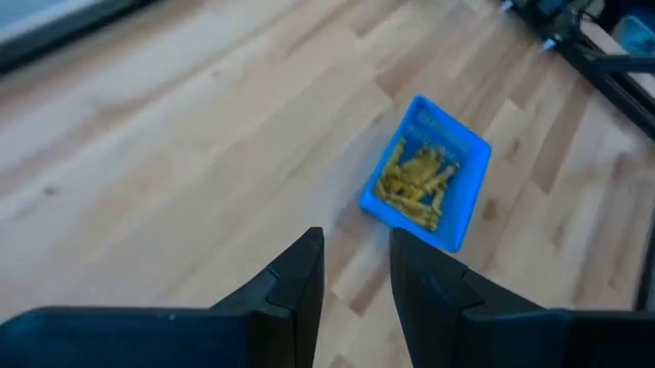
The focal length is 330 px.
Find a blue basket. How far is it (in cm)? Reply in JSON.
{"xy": [431, 128], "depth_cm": 41.3}
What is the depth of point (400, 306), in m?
0.092
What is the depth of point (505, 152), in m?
0.490
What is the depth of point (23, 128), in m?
0.298
